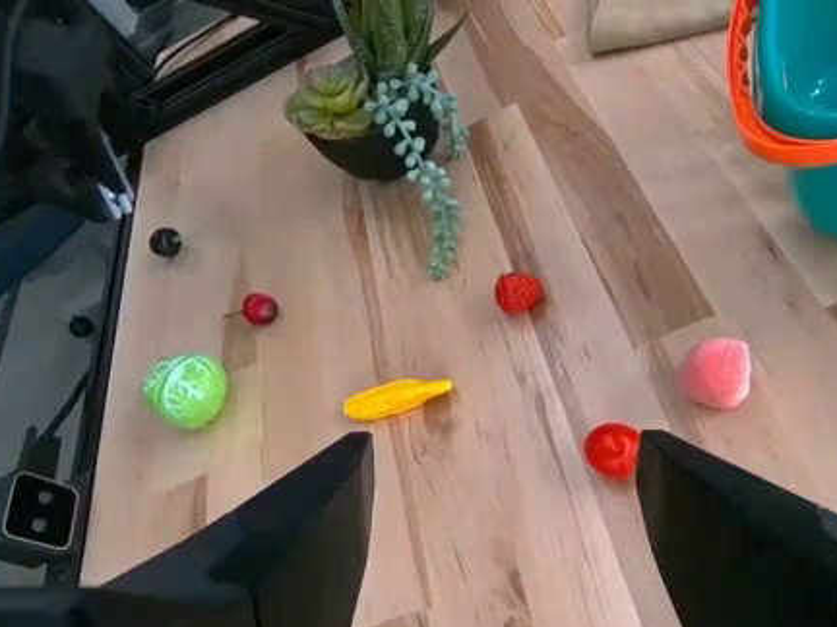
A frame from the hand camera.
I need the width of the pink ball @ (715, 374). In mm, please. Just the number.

30

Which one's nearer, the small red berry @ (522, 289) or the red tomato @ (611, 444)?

red tomato

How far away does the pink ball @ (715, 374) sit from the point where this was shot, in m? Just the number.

0.272

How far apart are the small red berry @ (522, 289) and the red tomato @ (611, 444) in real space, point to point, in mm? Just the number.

105

